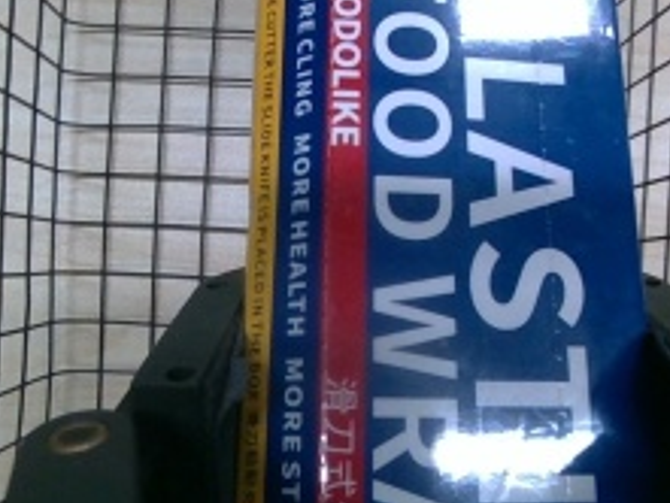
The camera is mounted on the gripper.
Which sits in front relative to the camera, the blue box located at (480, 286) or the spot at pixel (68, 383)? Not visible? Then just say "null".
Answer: I'd say the blue box located at (480, 286).
